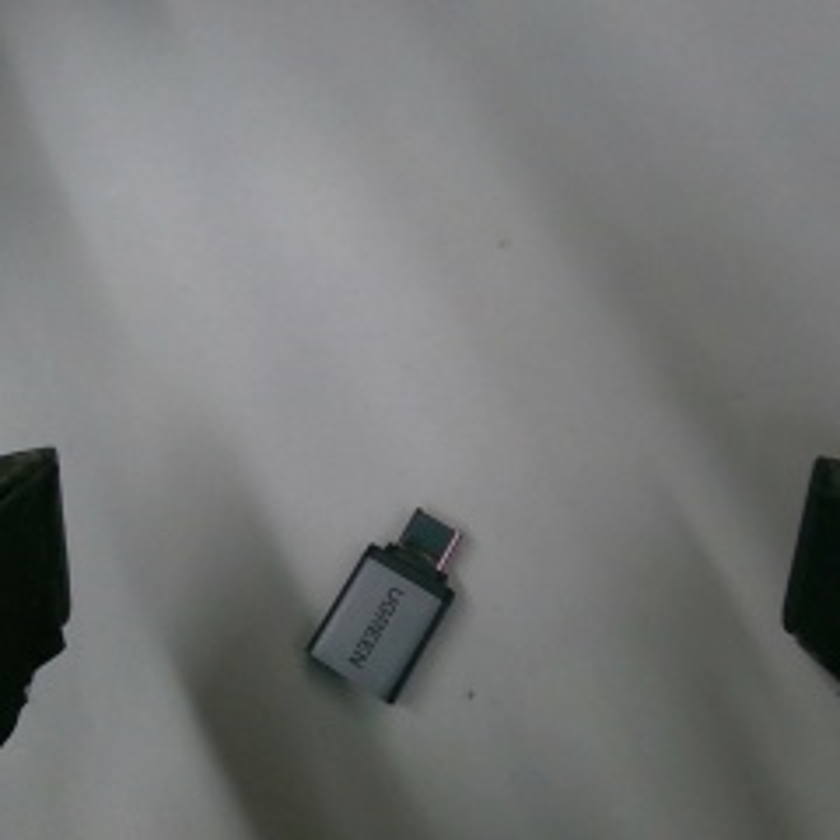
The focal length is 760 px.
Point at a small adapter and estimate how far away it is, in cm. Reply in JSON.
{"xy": [372, 635], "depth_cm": 10.8}
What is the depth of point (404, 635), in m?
0.107
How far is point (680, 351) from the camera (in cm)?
12.3
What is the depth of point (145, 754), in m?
0.113
